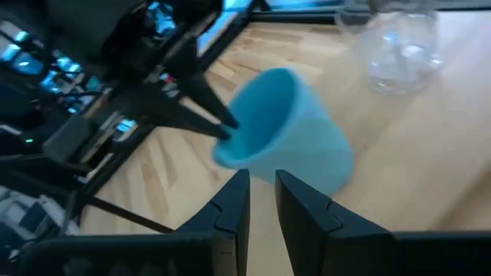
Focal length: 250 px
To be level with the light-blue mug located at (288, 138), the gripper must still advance 70 millimetres.
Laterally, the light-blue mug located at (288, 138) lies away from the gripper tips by 21 millimetres right.
